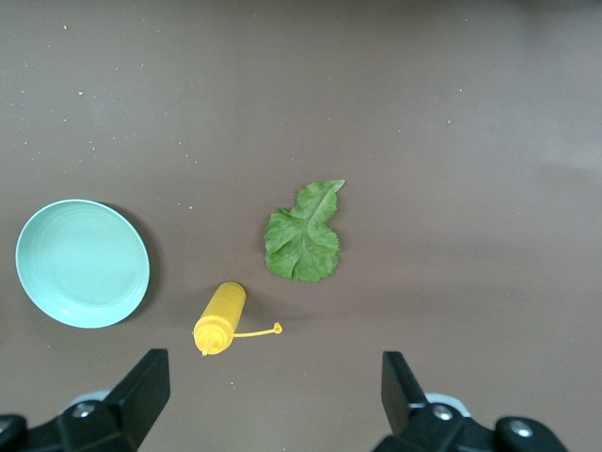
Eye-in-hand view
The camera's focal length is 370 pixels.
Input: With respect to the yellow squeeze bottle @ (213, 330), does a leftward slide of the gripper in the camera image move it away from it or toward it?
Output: toward it
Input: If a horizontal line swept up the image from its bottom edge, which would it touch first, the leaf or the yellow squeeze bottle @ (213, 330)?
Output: the yellow squeeze bottle
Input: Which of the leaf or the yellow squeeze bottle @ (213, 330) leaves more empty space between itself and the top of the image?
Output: the yellow squeeze bottle
